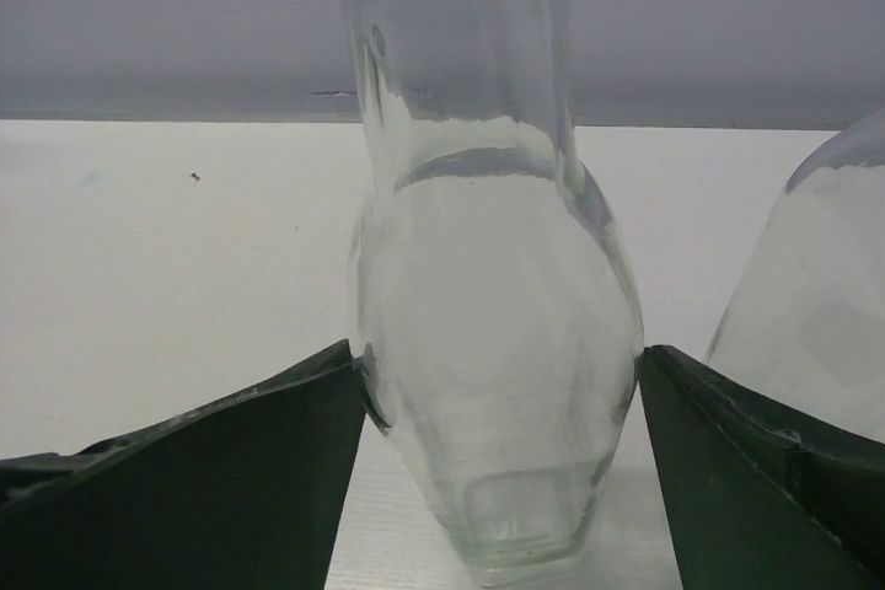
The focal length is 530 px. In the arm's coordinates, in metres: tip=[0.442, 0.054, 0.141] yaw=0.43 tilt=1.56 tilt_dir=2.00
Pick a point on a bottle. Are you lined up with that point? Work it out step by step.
Bottle: at (875, 332)
Going straight down, the gripper lands at: (518, 509)
Offset right in the picture ≈ 0.211 m
Offset up in the picture ≈ 0.098 m
Picture right, in the arm's axes = (cos(yaw), sin(yaw)) = (cos(0.43), sin(0.43)) = (0.909, 0.417)
Picture up, in the arm's axes = (-sin(yaw), cos(yaw)) = (-0.417, 0.909)
Move = offset right · picture right + offset up · picture up = 0.211 · (0.909, 0.417) + 0.098 · (-0.417, 0.909) = (0.151, 0.177) m
Target = tip + move = (0.442, 0.054) + (0.151, 0.177) = (0.593, 0.231) m
Distance to move = √(0.151² + 0.177²) = 0.233 m
Lined up (within 0.02 m)? 0.233 ≥ 0.02, so no
